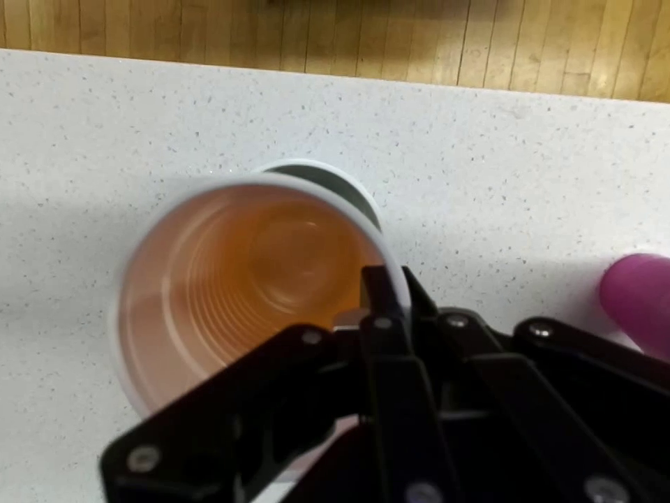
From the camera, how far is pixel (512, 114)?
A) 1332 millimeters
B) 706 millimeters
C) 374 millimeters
C
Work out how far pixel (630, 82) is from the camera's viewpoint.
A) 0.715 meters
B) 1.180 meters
B
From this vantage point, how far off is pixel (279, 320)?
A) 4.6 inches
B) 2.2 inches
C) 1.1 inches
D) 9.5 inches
D
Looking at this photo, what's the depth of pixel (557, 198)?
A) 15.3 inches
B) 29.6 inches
A
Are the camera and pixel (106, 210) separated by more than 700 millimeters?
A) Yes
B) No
B
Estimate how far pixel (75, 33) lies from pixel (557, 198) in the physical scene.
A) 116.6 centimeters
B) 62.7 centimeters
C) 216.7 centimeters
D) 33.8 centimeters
A
